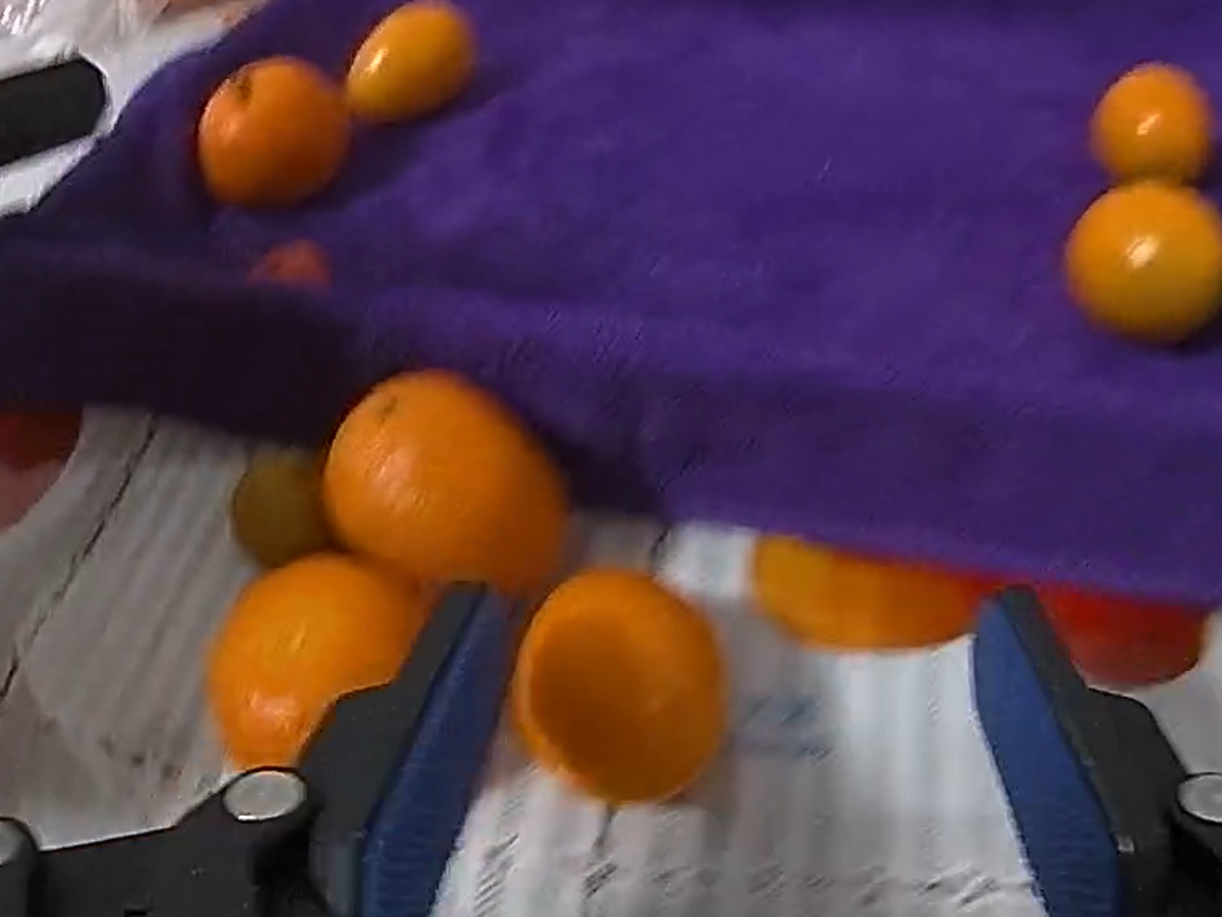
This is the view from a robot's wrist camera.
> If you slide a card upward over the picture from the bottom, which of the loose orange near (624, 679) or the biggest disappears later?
the biggest
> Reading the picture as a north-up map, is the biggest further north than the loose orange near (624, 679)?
yes
